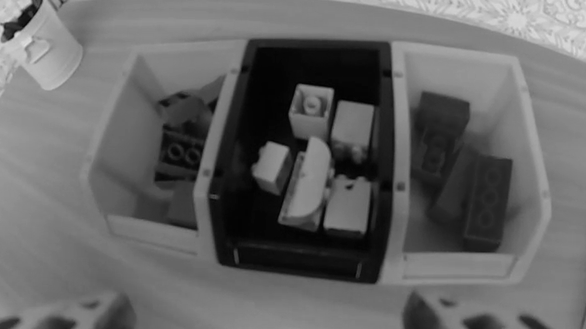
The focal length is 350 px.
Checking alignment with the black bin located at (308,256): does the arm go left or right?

right

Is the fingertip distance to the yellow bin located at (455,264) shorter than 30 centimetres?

Yes.

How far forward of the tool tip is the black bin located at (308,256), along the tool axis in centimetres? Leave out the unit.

11.2

